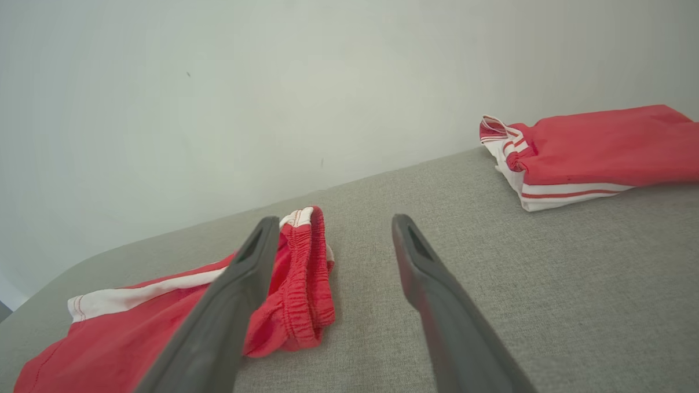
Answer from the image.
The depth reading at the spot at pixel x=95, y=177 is 67.6 centimeters.
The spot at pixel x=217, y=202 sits 68.5 centimeters from the camera.
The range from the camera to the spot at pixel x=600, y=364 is 14.1 centimeters.
